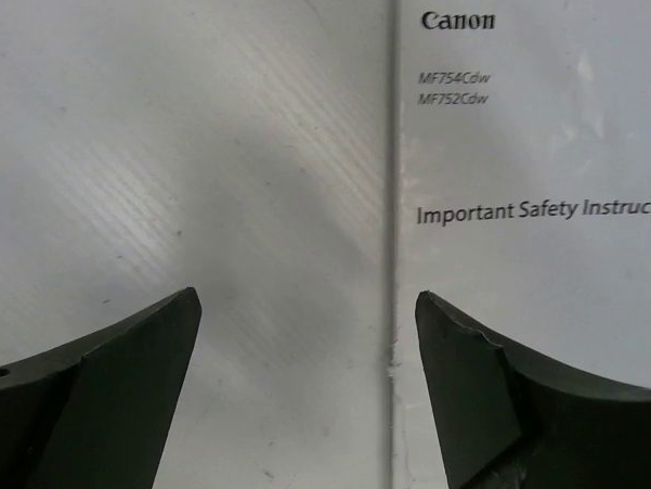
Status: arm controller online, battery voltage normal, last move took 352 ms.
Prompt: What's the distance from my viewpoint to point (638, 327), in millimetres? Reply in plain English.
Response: The z-distance from the camera to point (638, 327) is 214 mm.

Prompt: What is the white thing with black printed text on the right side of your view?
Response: A printed safety instructions booklet

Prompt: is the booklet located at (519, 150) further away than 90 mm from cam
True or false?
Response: true

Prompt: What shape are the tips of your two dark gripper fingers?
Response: Tapered and pointed

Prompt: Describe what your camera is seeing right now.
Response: Two dark gripper fingers are over a pale, scuffed surface, with a white Canon safety instructions booklet on the right.

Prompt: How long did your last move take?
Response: The last move took 352 ms.

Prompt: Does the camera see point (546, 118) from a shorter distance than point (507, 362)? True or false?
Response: false

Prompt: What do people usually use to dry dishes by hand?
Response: A dish towel

